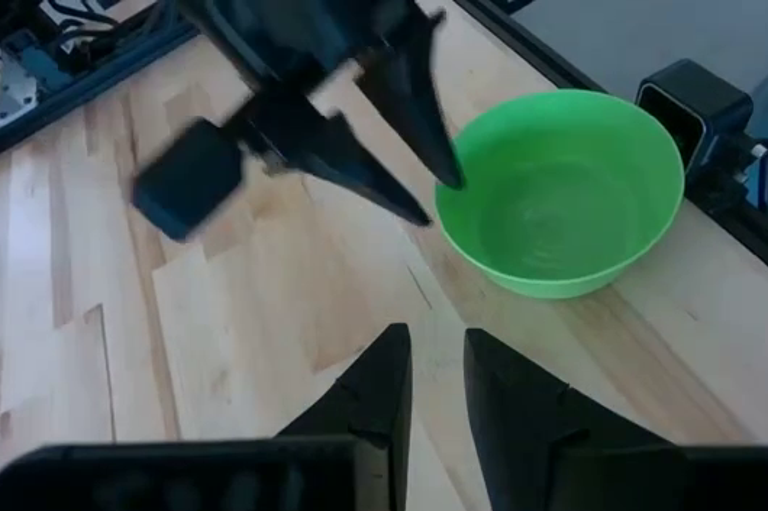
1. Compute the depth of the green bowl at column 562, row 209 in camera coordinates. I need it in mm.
270 millimetres
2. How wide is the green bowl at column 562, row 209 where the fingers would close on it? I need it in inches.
4.5 inches
